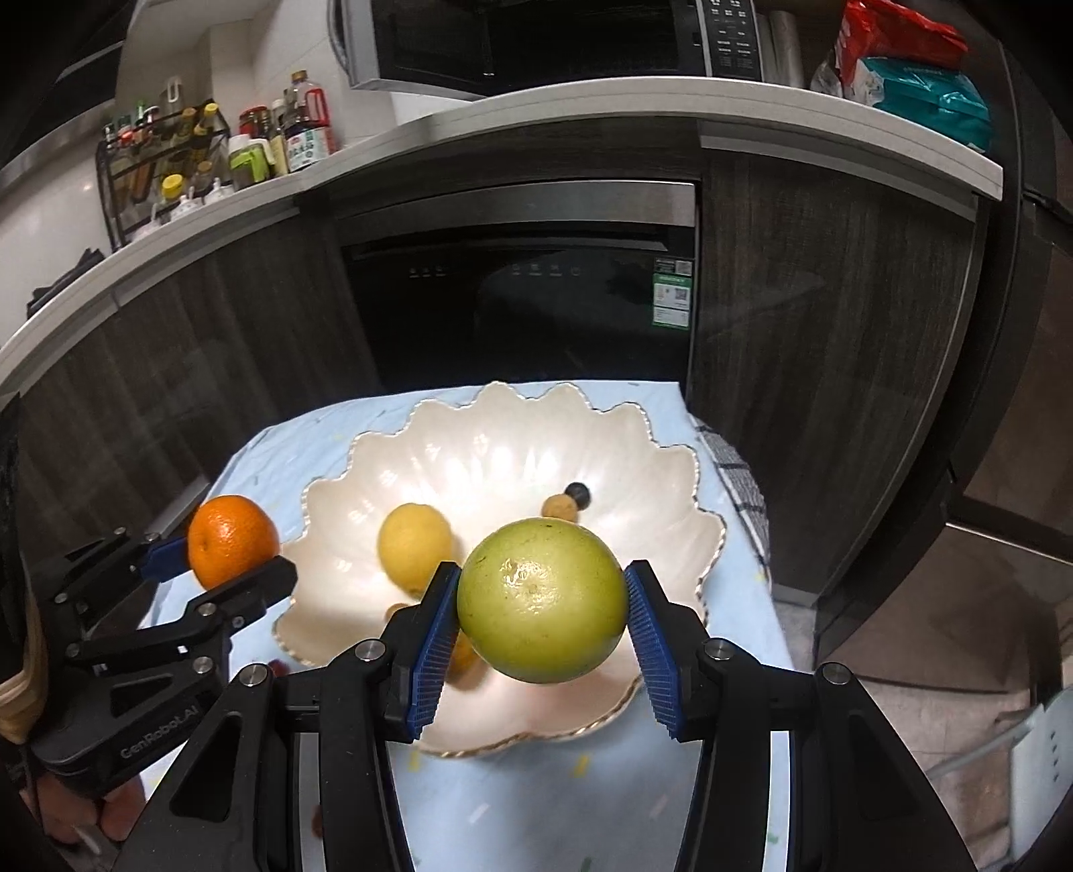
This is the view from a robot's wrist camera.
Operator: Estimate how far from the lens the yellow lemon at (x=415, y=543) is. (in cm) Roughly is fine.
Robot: The depth is 25 cm.
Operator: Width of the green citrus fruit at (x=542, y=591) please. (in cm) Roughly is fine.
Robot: Looks like 4 cm.
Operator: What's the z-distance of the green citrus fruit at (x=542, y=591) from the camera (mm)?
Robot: About 91 mm from the camera.
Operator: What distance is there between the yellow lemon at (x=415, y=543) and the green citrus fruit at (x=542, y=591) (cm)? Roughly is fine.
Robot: About 18 cm, straight-line.
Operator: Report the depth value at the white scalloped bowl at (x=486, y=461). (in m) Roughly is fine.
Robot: It's 0.34 m away.
